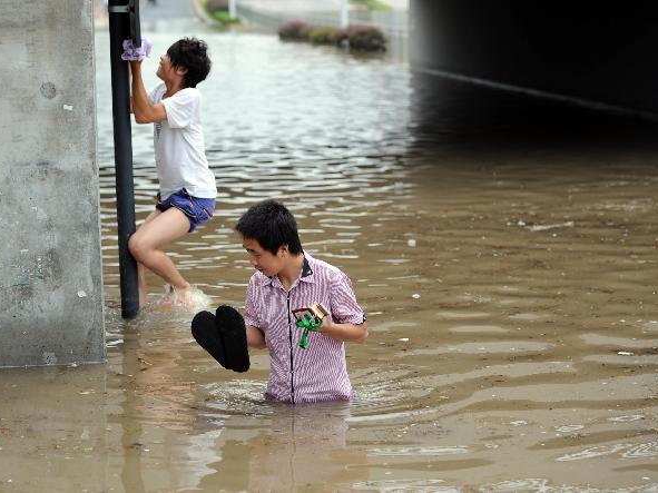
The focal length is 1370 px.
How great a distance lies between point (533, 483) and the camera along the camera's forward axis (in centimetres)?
563

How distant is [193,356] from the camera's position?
7.86 m

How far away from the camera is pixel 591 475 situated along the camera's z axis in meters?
5.71

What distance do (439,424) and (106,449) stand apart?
1570mm

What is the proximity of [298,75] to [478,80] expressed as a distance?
14.8 feet

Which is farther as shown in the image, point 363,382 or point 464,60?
point 464,60

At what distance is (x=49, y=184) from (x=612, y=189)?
8.03 m

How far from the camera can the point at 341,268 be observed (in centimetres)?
1023

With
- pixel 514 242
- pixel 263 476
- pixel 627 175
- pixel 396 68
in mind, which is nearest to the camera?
pixel 263 476

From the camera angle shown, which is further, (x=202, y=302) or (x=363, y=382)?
(x=202, y=302)

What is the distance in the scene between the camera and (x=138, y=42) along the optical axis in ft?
26.7

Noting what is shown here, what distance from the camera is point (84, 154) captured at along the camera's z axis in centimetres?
743

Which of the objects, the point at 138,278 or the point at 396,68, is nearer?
the point at 138,278

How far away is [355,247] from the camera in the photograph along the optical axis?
11110 mm

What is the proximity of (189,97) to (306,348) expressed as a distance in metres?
2.61

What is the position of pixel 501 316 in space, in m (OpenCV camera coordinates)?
(1.09, 0.44, 8.65)

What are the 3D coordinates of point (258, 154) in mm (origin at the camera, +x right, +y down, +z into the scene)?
(-925, -1219, 18046)

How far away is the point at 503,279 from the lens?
9697 mm

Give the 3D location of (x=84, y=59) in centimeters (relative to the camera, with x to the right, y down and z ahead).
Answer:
(-132, -100, 735)

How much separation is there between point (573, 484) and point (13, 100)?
12.0ft

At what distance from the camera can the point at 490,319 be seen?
8.57 meters

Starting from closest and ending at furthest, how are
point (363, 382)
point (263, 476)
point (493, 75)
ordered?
point (263, 476), point (363, 382), point (493, 75)

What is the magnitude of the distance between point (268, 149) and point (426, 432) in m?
12.4
